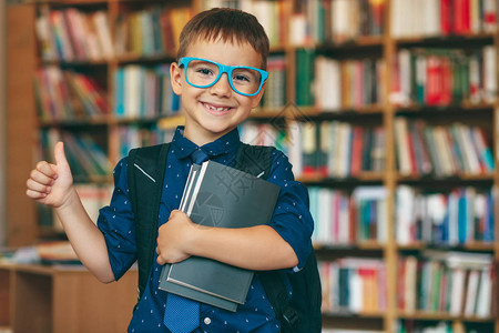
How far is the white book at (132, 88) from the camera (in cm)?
380.5
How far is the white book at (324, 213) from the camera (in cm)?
341.0
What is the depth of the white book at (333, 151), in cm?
338.7
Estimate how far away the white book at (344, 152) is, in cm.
337.1
